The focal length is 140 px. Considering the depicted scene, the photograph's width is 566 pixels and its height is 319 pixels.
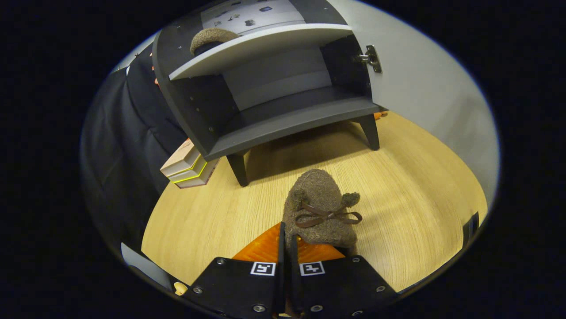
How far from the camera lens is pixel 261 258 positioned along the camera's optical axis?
0.080 metres

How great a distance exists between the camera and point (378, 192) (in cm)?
19.7

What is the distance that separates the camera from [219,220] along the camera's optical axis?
0.247 metres

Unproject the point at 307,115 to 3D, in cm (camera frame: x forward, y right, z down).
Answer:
(22.2, 3.3, -9.2)

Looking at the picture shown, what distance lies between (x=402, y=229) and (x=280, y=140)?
0.377 metres

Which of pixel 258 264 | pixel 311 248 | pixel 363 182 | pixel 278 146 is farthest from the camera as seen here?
pixel 278 146

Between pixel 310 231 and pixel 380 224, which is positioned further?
pixel 380 224

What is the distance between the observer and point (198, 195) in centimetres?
33.2

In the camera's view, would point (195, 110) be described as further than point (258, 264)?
Yes

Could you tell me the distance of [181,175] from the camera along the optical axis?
344 millimetres

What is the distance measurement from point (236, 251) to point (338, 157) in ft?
0.919

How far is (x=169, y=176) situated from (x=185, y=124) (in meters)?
0.290

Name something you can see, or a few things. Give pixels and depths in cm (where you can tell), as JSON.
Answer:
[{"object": "brown fuzzy shoe", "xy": [320, 204]}, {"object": "light wooden table", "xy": [420, 199]}, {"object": "cabinet door", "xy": [424, 84]}, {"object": "shoe cabinet", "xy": [287, 126], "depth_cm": 21.1}]

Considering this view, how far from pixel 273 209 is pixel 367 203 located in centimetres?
15.5

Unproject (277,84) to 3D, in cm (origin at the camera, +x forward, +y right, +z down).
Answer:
(38.3, -3.1, -28.7)

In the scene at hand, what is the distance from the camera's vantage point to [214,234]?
0.222 meters

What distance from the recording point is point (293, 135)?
1.335 feet

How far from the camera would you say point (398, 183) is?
0.631 ft
